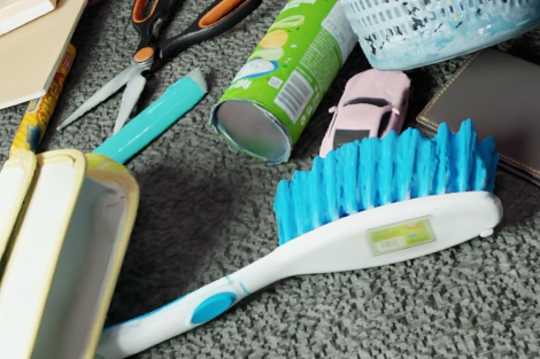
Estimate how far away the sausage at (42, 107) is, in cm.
93.7
